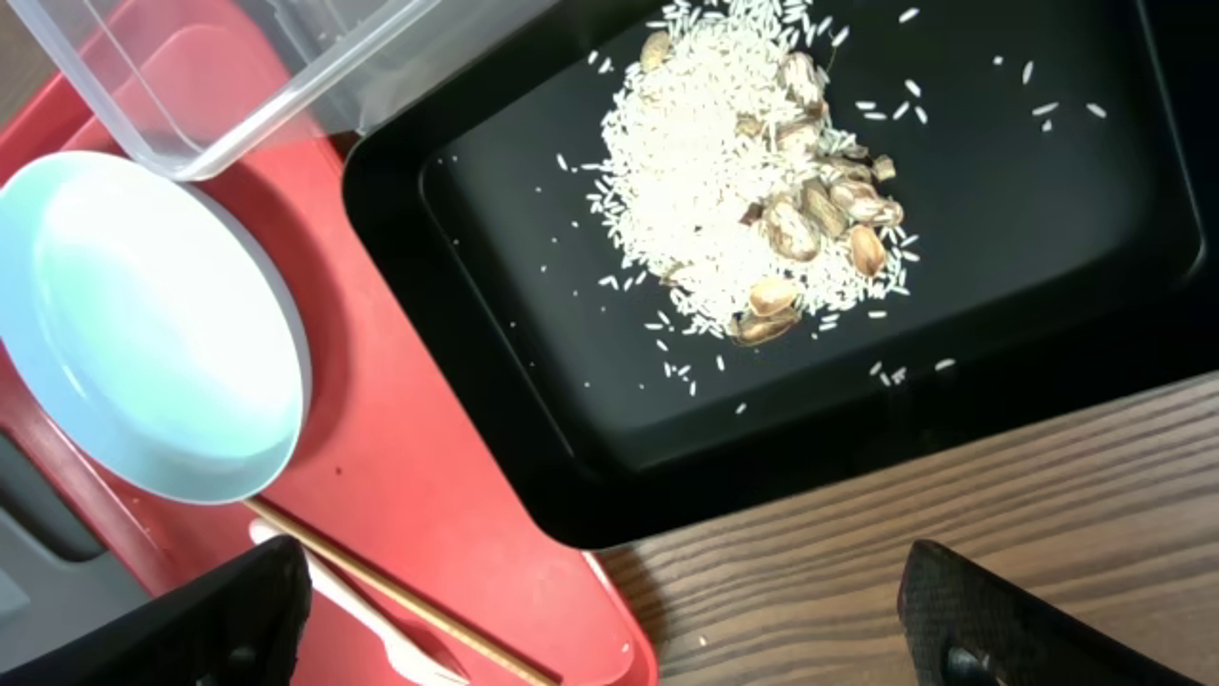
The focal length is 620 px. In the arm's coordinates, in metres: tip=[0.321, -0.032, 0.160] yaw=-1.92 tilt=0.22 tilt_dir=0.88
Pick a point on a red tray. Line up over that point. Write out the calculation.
Red tray: pixel (391, 483)
Spot straight below the gripper: (691, 289)
Offset right in the picture: about -0.152 m
Offset up in the picture: about -0.117 m
Picture right, in the arm's axes = (cos(yaw), sin(yaw)) = (cos(-1.92), sin(-1.92)) = (-0.342, -0.940)
Picture up, in the arm's axes = (-sin(yaw), cos(yaw)) = (0.940, -0.342)
Move = offset right * picture right + offset up * picture up = -0.152 * (-0.342, -0.940) + (-0.117) * (0.940, -0.342) = (-0.058, 0.183) m
Goal = tip + move = (0.321, -0.032) + (-0.058, 0.183) = (0.263, 0.151) m
Length of the move = sqrt((-0.058)^2 + 0.183^2) = 0.192 m
Already lined up (within 0.02 m)? 0.192 >= 0.02, so no
